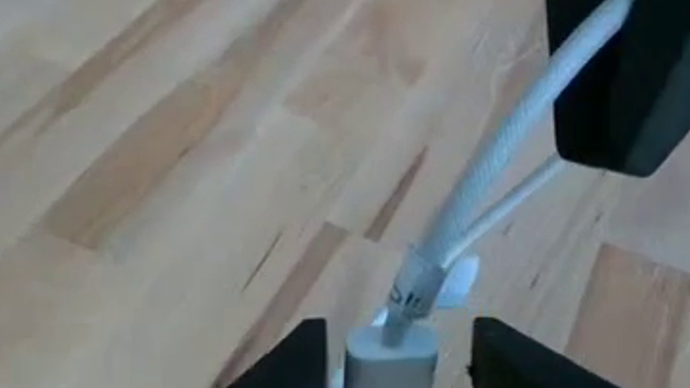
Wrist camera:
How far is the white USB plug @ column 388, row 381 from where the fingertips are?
My estimate: 0.012 m.
